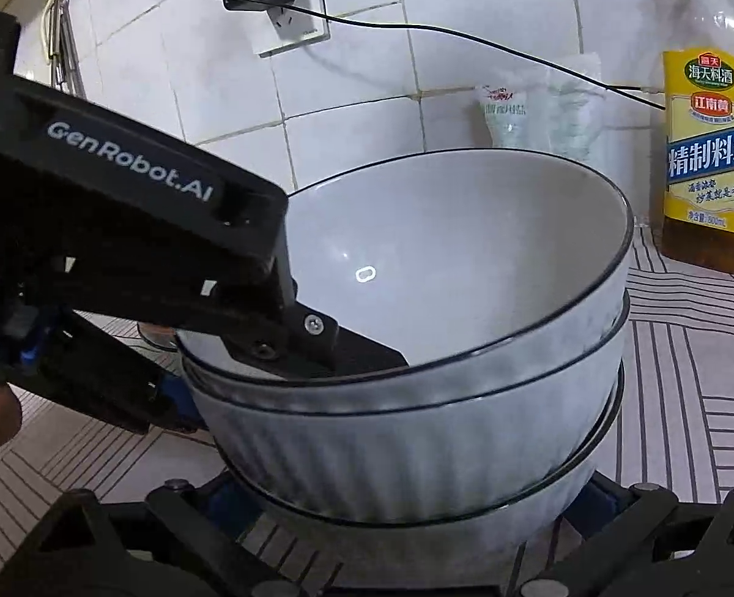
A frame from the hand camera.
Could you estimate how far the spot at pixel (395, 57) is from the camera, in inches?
Roughly 14.6 in from the viewpoint.

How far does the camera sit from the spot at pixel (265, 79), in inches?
I'd say 17.0 in.

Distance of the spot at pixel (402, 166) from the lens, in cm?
About 17.7 cm.

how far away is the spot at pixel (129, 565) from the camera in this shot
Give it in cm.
Its depth is about 5.5 cm.

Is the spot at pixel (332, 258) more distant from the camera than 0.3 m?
no

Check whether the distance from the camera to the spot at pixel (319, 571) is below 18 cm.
yes

